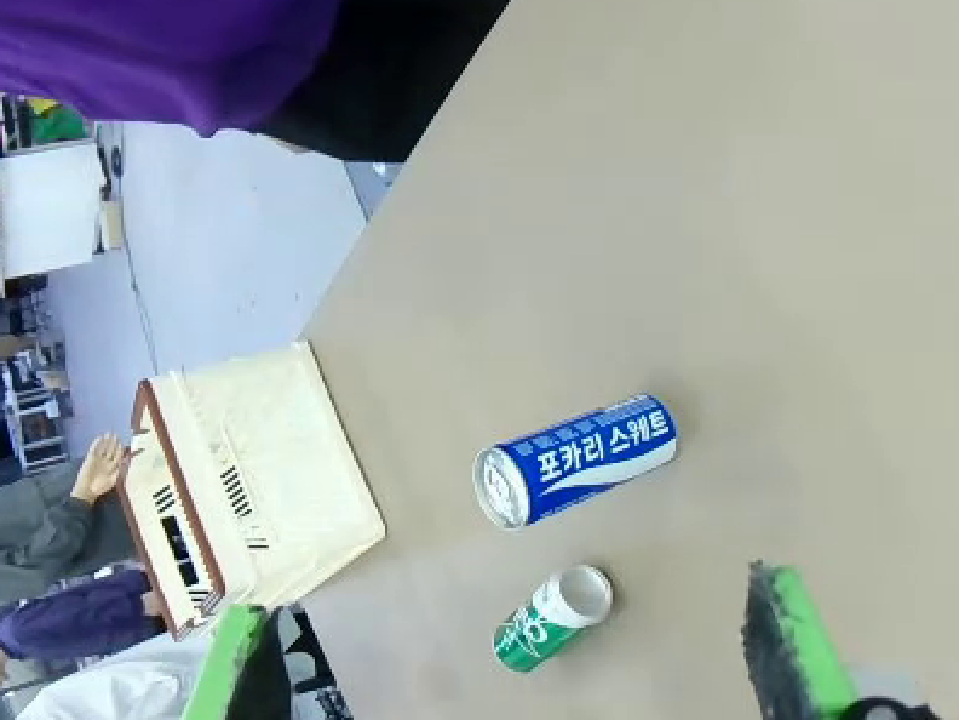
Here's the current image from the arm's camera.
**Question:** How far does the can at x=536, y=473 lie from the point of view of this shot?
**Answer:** Approx. 50.4 cm

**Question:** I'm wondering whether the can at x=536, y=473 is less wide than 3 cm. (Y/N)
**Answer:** N

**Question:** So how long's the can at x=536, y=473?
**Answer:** Approx. 14.0 cm

